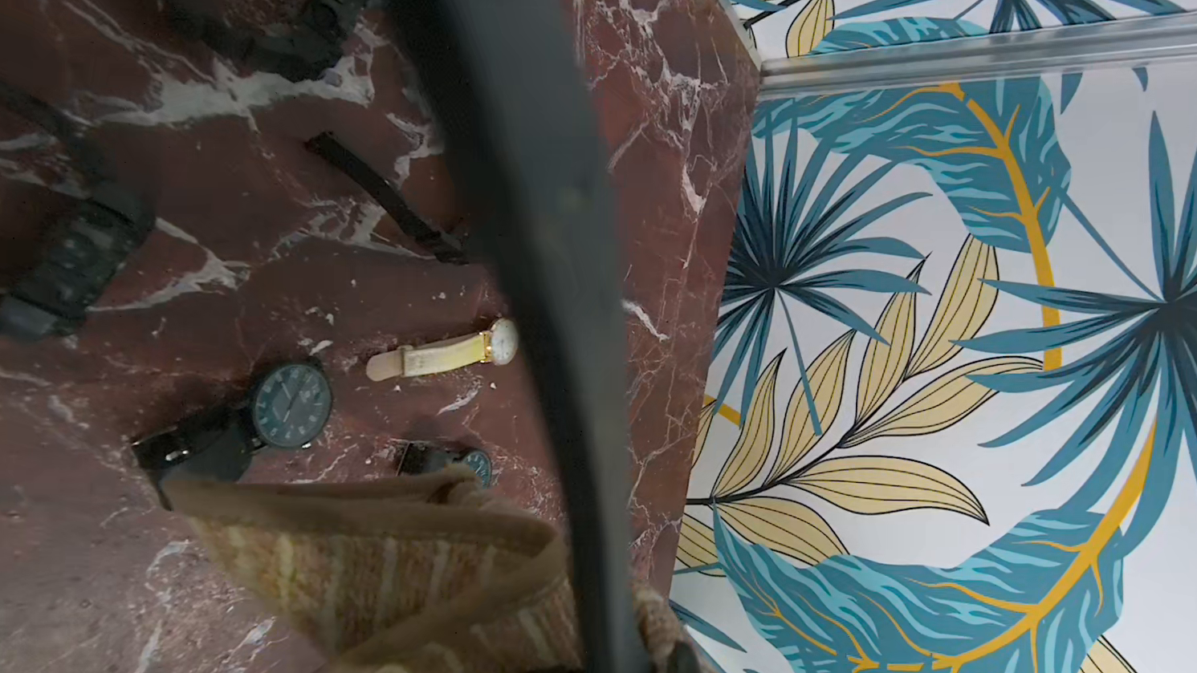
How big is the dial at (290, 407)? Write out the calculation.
True size ≈ 3.9 cm
Endpoints: (290, 363), (290, 447)
Size in pixels = 447 - 363 = 84 px
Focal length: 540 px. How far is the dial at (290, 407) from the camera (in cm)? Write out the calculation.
Distance from the camera = focal length · true size / size in pixels = 540 · 3.9 / 84 = 25.1 cm
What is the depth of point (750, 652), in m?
0.722
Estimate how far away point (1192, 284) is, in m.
0.537
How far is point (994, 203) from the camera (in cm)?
62.9
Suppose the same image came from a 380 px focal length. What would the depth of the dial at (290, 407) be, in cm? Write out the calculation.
Distance from the camera = focal length · true size / size in pixels = 380 · 3.9 / 84 = 17.6 cm
